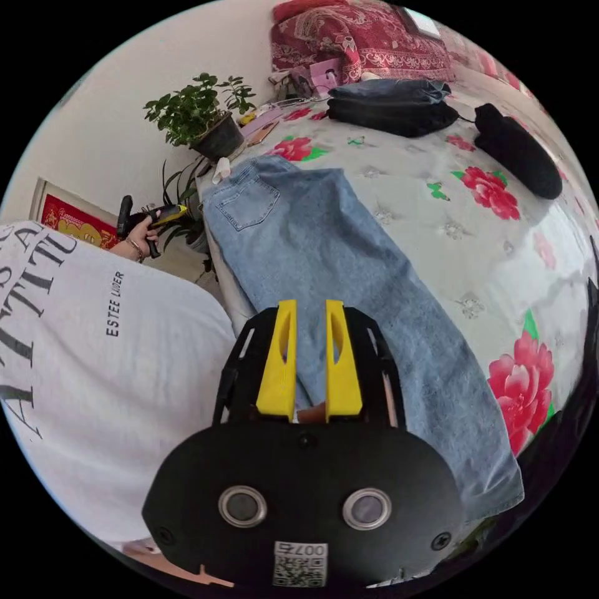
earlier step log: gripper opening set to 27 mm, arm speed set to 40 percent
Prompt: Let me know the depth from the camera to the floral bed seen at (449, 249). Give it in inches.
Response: around 9.4 inches

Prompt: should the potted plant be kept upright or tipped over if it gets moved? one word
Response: upright

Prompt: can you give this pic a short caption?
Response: folding jeans on a flowery bed

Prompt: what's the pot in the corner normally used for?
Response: growing a plant

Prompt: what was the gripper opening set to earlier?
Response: the gripper opening was set to 27 mm.

